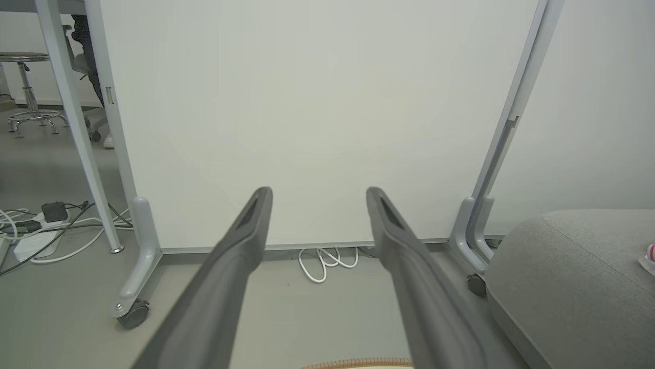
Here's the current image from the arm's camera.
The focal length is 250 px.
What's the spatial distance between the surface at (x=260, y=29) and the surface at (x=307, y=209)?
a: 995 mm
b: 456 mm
b: 456 mm
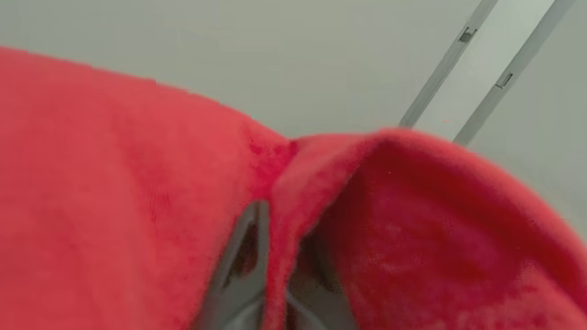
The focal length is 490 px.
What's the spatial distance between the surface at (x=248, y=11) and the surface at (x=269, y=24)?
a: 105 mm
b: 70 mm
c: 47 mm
c: 47 mm
